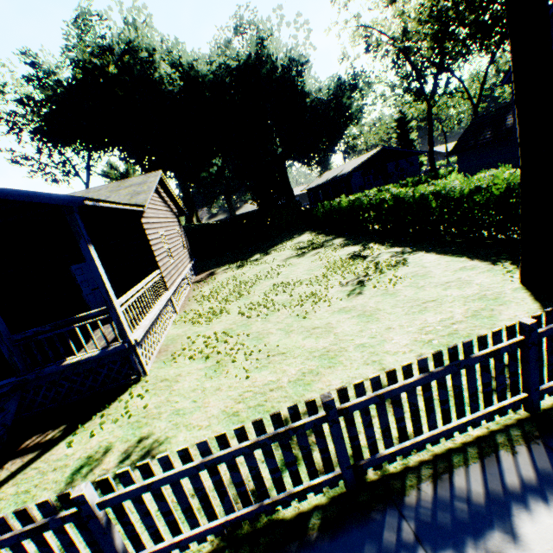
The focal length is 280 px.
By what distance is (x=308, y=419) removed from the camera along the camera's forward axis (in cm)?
292

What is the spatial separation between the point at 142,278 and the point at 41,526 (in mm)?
9729

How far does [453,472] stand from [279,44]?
143 ft

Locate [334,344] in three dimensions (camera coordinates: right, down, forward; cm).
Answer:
(132, 154, 627)

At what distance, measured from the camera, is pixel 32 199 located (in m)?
5.50

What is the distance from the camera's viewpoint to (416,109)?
233 ft

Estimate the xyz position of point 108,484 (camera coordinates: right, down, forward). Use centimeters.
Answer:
(-163, 201, 268)

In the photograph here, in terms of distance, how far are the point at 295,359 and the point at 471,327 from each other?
3.63 meters

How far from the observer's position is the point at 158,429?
5133mm

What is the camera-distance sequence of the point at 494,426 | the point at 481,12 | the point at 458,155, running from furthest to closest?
the point at 481,12
the point at 458,155
the point at 494,426

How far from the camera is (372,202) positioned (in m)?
15.9

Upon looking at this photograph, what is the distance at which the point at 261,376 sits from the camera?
19.2 feet

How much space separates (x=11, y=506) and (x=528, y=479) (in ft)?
23.0

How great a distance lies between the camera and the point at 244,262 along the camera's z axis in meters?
19.9

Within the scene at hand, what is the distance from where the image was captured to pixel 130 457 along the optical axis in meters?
4.63

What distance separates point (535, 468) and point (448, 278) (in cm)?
597

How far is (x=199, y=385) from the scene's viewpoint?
615 centimetres

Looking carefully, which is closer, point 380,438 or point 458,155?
point 380,438

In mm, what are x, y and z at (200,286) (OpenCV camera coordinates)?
(-4418, 581, 16156)

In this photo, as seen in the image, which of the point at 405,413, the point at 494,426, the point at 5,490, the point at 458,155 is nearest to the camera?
the point at 494,426

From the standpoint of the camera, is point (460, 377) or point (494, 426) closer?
point (460, 377)

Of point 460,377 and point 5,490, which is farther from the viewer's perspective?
point 5,490

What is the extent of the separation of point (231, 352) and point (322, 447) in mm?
4550
